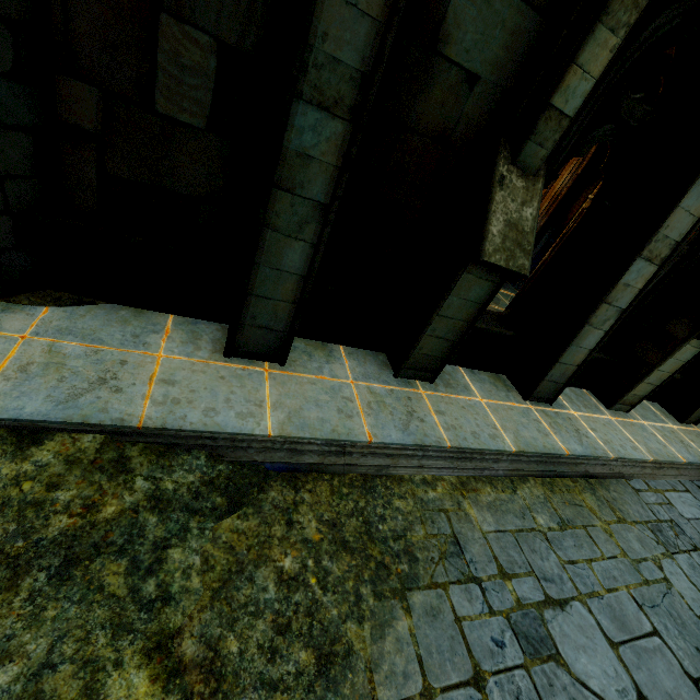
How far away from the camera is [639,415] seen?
7.46m

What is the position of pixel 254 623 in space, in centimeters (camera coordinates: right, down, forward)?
(-68, 196, 250)

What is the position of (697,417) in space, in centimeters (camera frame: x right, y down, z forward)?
(802, 155, 809)

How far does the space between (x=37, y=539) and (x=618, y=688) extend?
4879 millimetres

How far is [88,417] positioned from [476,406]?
4715 millimetres

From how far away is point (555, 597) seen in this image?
11.8ft

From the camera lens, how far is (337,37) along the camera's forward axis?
8.96 feet

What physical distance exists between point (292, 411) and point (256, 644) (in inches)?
76.1

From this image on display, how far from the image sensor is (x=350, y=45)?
2779 mm

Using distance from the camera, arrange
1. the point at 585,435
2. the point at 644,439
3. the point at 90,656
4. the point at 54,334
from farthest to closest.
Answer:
1. the point at 644,439
2. the point at 585,435
3. the point at 54,334
4. the point at 90,656

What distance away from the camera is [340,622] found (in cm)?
270

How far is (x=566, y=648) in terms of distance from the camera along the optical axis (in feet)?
10.6

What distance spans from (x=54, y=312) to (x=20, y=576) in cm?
250

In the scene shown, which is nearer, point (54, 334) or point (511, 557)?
point (54, 334)

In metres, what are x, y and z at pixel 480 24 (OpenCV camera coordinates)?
(1.20, -3.00, 3.22)

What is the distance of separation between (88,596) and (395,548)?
7.88 feet

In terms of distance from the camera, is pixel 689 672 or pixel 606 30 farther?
pixel 689 672

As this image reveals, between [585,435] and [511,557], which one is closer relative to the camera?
[511,557]

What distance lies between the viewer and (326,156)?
317 centimetres

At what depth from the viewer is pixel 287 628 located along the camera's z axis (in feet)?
8.36

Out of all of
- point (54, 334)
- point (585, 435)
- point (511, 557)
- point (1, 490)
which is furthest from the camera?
point (585, 435)

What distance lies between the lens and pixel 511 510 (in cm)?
431

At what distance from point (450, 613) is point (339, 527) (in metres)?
1.19
